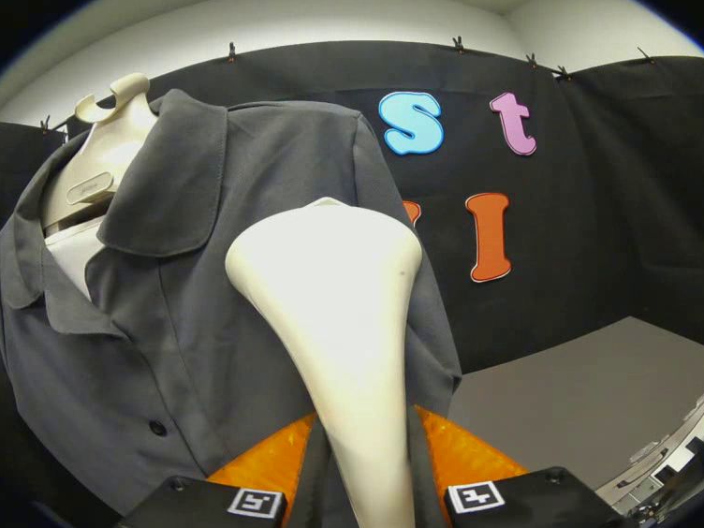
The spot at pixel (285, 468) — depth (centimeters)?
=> 7.9 cm
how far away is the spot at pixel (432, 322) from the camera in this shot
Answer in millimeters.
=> 205 mm
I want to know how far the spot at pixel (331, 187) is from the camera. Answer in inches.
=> 8.0 in
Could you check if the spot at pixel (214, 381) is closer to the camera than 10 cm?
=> no
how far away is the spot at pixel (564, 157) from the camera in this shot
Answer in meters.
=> 0.936 m
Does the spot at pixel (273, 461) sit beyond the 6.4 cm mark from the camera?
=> yes
